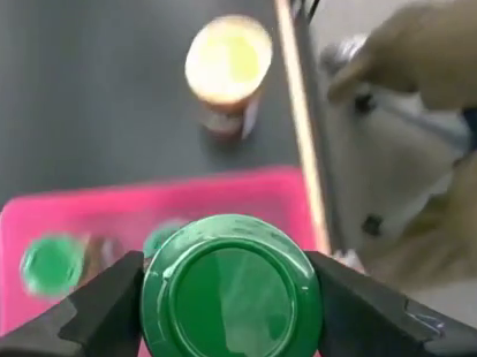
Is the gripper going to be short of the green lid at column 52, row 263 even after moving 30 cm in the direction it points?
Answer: No
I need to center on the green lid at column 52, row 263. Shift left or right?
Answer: Left
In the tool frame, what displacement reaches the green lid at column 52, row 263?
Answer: Left by 10.9 cm, then down by 7.5 cm, then forward by 13.5 cm
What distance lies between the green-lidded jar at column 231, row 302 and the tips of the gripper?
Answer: 2.1 cm
